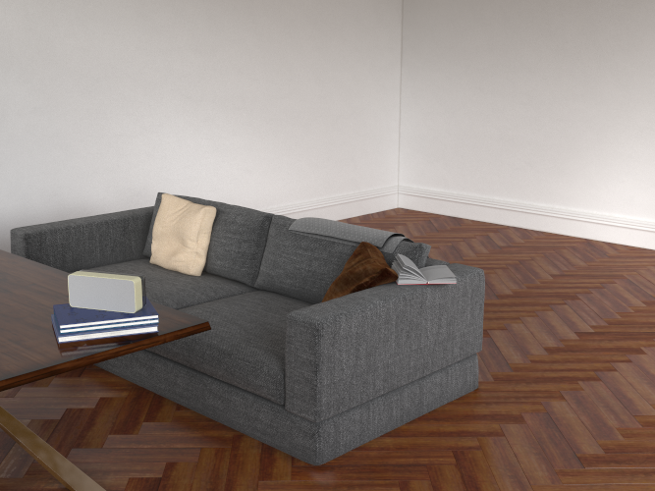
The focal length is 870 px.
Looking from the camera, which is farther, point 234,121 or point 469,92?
point 469,92

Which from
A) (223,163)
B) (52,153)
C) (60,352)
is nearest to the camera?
(60,352)

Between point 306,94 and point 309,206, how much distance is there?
3.55ft

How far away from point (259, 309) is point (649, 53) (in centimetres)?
463

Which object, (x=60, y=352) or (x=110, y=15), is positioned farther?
(x=110, y=15)

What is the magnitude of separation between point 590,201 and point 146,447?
5401 mm

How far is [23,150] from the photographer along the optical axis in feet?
20.5

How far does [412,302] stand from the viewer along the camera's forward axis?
158 inches

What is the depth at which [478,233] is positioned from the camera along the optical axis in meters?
8.27

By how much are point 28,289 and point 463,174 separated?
5.98 meters

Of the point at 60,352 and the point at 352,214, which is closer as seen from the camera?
the point at 60,352

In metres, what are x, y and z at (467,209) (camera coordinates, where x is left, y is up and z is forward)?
(-1.43, 0.37, 8.92)

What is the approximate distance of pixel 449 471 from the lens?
3.67 m

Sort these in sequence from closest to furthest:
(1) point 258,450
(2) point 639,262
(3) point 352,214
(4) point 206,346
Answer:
(1) point 258,450, (4) point 206,346, (2) point 639,262, (3) point 352,214

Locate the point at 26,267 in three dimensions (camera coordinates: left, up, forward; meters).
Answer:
(1.38, -0.10, 3.96)

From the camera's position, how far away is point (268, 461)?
3745mm

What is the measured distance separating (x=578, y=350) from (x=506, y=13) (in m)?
4.22

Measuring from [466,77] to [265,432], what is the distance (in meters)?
5.67

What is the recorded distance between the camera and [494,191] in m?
8.69

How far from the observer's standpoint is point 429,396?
167 inches

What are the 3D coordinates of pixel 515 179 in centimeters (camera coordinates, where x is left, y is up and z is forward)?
(-182, 64, 851)

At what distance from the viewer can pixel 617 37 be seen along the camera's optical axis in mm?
7594

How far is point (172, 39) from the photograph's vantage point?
7.06 metres
